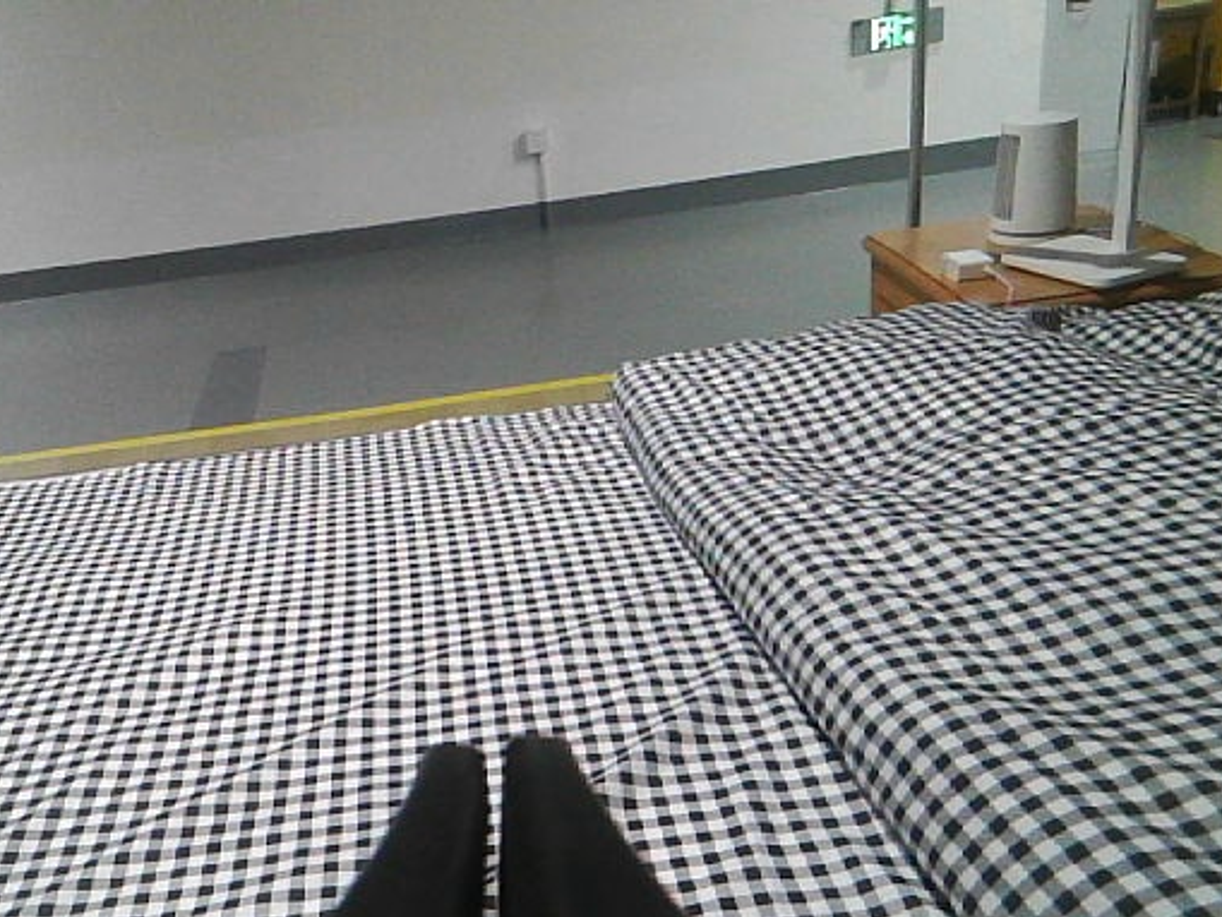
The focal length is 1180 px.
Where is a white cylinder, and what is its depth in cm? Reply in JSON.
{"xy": [1035, 154], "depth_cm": 184.6}
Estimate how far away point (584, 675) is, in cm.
95.3
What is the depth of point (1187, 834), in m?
0.607
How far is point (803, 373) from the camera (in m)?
1.311
